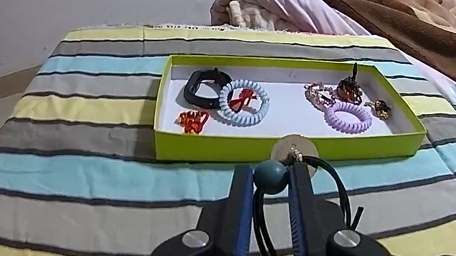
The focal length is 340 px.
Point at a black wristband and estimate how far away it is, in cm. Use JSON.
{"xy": [190, 91], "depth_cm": 36.4}
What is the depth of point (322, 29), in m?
0.727
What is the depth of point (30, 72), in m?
1.103
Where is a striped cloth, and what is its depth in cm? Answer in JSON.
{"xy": [71, 183], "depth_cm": 24.6}
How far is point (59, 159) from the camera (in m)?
0.263
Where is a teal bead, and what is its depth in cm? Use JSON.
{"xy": [269, 178], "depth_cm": 11.6}
